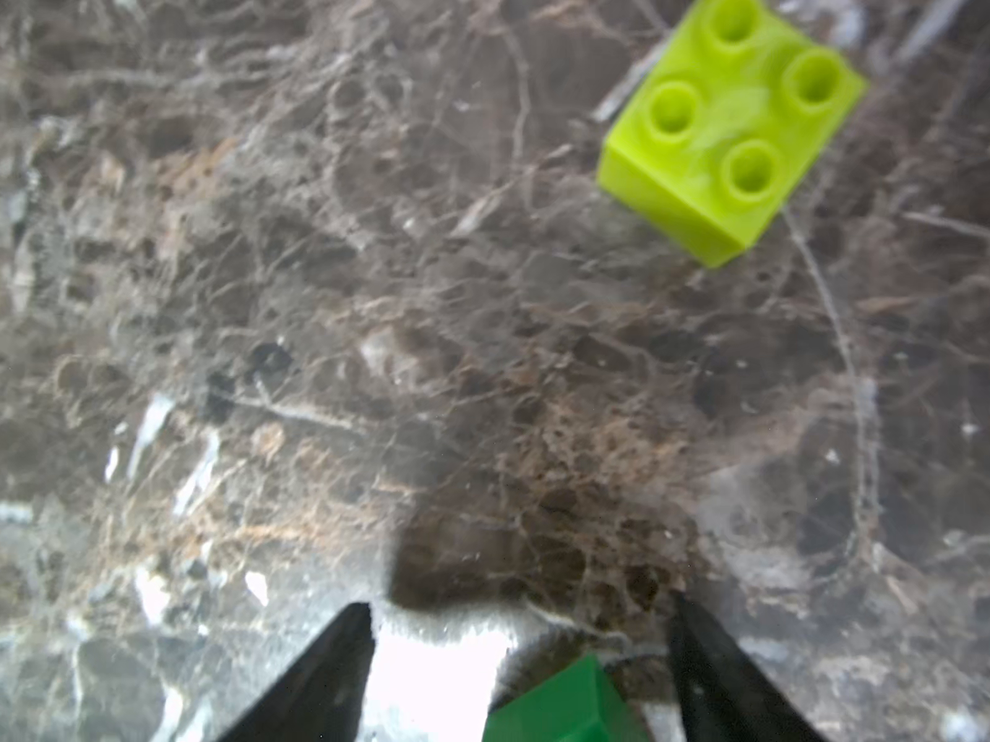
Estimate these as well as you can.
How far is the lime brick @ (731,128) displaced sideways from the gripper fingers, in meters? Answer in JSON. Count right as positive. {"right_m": 0.036}
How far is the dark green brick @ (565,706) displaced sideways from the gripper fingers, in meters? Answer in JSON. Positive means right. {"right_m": 0.010}
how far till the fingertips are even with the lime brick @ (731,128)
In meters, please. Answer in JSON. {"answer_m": 0.020}
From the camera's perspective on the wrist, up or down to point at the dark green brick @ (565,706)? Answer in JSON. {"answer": "down"}
